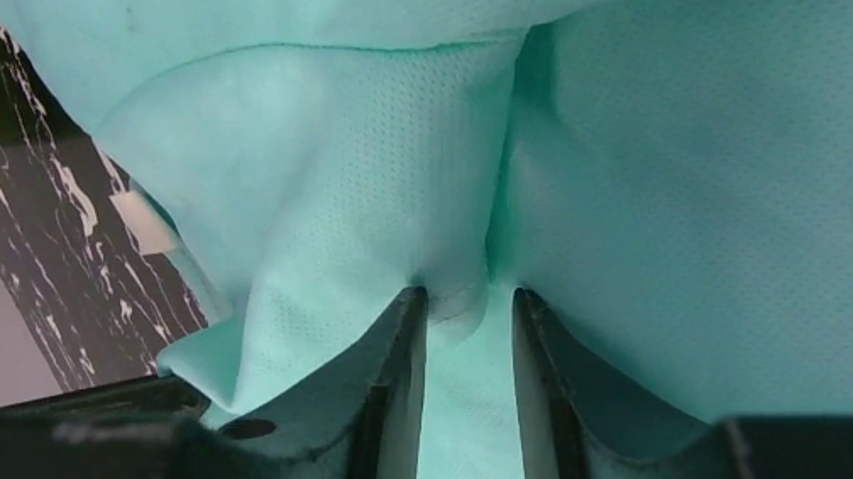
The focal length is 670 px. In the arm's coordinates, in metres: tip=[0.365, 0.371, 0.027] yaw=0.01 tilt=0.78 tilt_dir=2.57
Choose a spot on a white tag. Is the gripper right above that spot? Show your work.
White tag: pixel (151, 231)
Where the gripper would land: (477, 300)
Gap right in the image ≈ -0.146 m
Gap up in the image ≈ -0.027 m (as if seen from straight overhead; perspective puts the point's pixel above the landing spot)
Image right, in the arm's axes = (cos(yaw), sin(yaw)) = (cos(0.01), sin(0.01)) = (1.000, 0.010)
Image up, in the arm's axes = (-sin(yaw), cos(yaw)) = (-0.010, 1.000)
Move = gap right * image right + gap up * image up = -0.146 * (1.000, 0.010) + (-0.027) * (-0.010, 1.000) = (-0.146, -0.028) m
New position = tip + move = (0.365, 0.371) + (-0.146, -0.028) = (0.219, 0.343) m
Length of the move = sqrt((-0.146)^2 + (-0.028)^2) = 0.149 m
Lined up (within 0.02 m)? 0.149 >= 0.02, so no
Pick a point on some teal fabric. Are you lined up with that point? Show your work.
Teal fabric: pixel (662, 68)
Where the gripper would land: (477, 300)
Gap right in the image ≈ 0.035 m
Gap up in the image ≈ 0.057 m
Image right, in the arm's axes = (cos(yaw), sin(yaw)) = (cos(0.01), sin(0.01)) = (1.000, 0.010)
Image up, in the arm's axes = (-sin(yaw), cos(yaw)) = (-0.010, 1.000)
Move = gap right * image right + gap up * image up = 0.035 * (1.000, 0.010) + 0.057 * (-0.010, 1.000) = (0.034, 0.057) m
New position = tip + move = (0.365, 0.371) + (0.034, 0.057) = (0.399, 0.428) m
Length of the move = sqrt(0.034^2 + 0.057^2) = 0.066 m
Lined up (within 0.02 m)? 0.066 >= 0.02, so no
